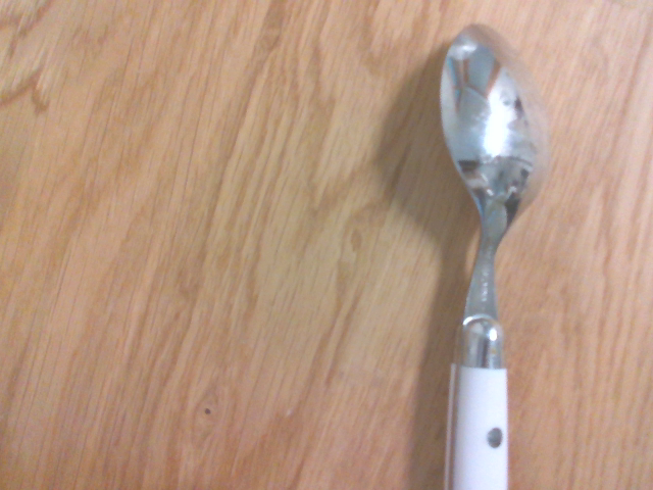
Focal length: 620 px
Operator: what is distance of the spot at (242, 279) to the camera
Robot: 16.5 cm
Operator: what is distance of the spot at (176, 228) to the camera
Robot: 16.6 cm
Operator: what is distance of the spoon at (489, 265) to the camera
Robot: 15.1 cm
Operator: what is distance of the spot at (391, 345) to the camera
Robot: 16.1 cm
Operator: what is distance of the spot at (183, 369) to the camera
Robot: 16.3 cm
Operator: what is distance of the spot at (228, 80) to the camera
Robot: 16.9 cm
